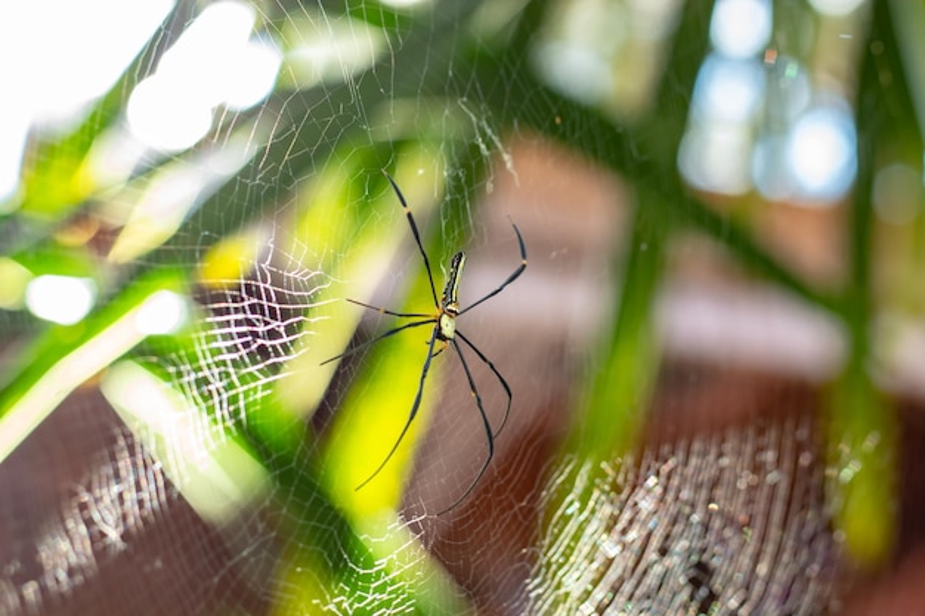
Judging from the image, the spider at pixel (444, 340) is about 0.140 m long.
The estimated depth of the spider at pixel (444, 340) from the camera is 0.505 m.
